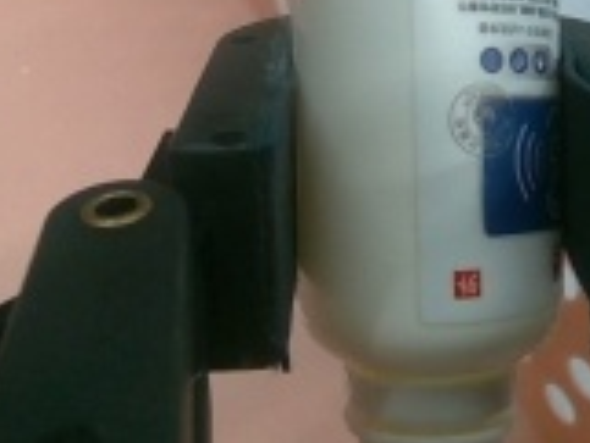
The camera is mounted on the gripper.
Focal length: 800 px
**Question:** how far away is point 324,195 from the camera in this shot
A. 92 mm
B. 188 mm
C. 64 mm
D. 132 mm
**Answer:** A.

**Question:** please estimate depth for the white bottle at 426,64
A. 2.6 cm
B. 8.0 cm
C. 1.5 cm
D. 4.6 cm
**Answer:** B.

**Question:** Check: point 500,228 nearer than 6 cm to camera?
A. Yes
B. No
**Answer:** B.

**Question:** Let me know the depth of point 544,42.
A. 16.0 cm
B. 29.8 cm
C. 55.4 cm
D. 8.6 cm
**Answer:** D.

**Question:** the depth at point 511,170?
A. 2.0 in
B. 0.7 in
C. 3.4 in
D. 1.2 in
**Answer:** C.

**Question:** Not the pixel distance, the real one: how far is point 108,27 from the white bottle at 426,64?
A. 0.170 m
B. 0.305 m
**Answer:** A.

